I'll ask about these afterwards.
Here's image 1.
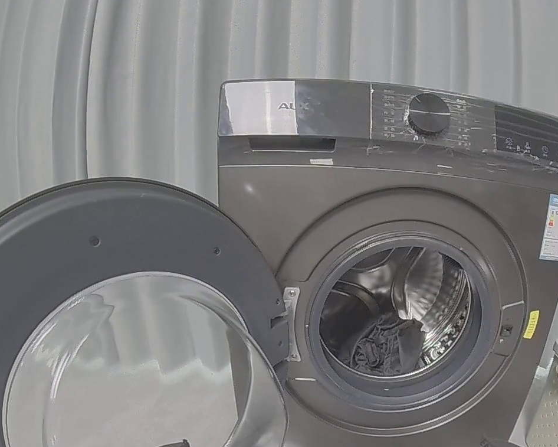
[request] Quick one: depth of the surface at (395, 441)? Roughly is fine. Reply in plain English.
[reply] I'd say 473 mm.
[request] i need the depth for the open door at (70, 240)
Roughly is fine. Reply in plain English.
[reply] Estimated at 231 mm.
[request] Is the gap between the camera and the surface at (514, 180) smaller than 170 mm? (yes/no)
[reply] no
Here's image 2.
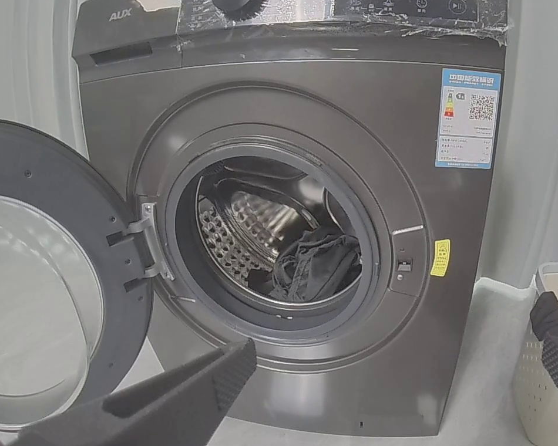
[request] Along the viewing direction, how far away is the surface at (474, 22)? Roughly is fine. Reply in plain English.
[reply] Maybe 220 mm.
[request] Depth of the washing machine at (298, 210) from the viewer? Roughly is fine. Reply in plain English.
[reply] The depth is 721 mm.
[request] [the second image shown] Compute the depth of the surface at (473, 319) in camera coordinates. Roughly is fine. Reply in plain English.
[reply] Looks like 826 mm.
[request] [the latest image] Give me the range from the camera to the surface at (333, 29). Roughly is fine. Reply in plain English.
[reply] It's roughly 280 mm from the lens.
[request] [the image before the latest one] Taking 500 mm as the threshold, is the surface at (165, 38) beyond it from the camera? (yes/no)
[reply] yes
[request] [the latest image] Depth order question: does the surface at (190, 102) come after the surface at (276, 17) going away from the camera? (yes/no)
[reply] yes
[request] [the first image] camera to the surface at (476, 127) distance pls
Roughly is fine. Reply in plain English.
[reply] About 393 mm.
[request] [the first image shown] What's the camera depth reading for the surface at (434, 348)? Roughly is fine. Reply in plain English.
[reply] It's about 571 mm away.
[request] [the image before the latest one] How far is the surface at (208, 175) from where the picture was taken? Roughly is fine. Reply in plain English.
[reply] Roughly 1011 mm.
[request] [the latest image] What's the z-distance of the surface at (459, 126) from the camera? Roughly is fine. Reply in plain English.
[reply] Estimated at 277 mm.
